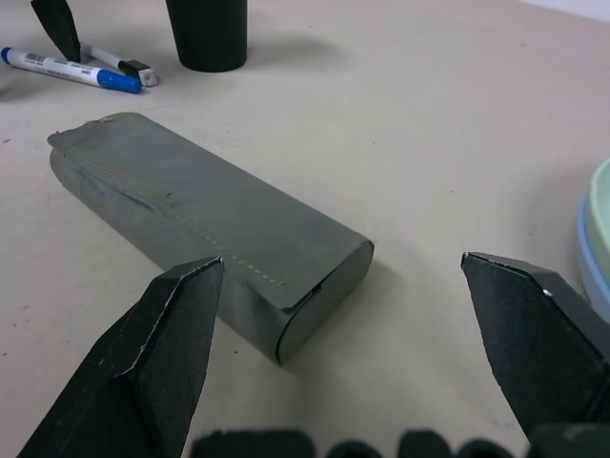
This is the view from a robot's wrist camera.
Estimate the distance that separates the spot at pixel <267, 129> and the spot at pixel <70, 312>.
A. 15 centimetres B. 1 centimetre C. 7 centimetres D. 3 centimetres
A
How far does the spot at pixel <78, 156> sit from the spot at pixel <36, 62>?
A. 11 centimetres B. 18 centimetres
B
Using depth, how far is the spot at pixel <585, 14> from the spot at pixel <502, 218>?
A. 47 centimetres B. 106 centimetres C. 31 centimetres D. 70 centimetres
A
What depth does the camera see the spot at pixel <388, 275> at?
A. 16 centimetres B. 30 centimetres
A
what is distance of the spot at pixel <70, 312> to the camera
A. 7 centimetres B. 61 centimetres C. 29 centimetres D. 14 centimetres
D
